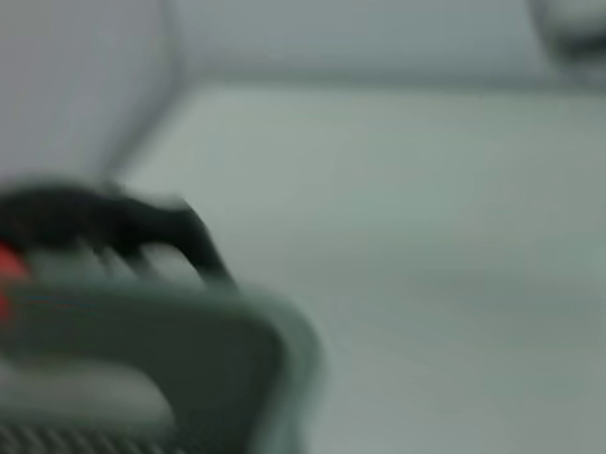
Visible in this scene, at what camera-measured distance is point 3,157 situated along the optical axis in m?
0.731

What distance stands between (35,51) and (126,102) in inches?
4.86

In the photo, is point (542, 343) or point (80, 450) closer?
point (80, 450)

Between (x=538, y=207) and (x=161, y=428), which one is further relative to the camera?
(x=538, y=207)

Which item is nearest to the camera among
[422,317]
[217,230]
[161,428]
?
[161,428]

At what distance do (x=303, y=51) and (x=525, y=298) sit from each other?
34.0 centimetres

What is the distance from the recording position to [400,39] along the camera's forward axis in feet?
2.903

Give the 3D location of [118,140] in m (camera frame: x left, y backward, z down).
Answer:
(0.129, -0.871, -0.060)

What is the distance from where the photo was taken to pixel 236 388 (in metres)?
0.388

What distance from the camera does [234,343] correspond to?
0.374m

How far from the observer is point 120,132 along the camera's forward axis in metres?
0.874

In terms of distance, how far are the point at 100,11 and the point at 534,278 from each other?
0.360 m

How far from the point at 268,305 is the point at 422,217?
0.378 meters

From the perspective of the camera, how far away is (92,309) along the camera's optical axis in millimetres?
395

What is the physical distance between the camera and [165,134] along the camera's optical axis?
0.844 metres

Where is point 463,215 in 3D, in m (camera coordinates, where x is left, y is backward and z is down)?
(-0.093, -0.717, -0.007)

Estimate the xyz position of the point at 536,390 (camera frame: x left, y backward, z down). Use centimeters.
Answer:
(-11.1, -58.3, 7.8)

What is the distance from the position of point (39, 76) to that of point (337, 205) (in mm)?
200

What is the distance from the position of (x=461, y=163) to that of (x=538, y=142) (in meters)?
0.052

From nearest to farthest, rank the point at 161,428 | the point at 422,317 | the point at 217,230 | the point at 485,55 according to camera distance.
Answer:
the point at 161,428 < the point at 422,317 < the point at 217,230 < the point at 485,55

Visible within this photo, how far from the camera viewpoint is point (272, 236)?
72.3 centimetres

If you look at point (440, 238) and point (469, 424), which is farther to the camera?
point (440, 238)

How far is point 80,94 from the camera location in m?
0.815
